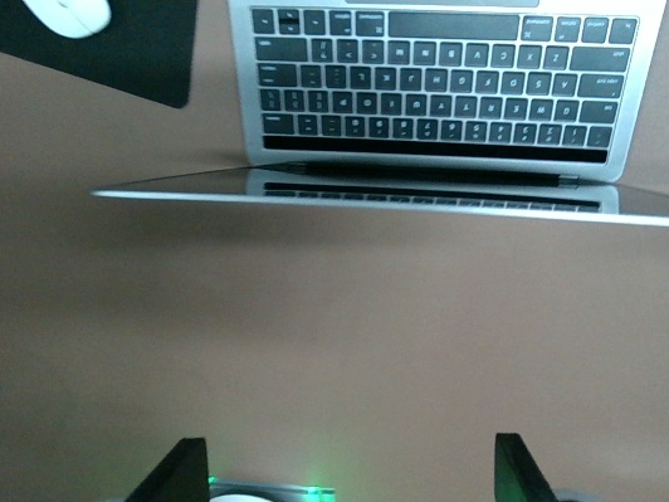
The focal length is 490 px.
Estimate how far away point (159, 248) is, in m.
0.46
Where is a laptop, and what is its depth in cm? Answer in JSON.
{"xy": [472, 62], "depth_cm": 35.2}
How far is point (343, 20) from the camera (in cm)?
34.6
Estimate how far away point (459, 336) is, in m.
0.48
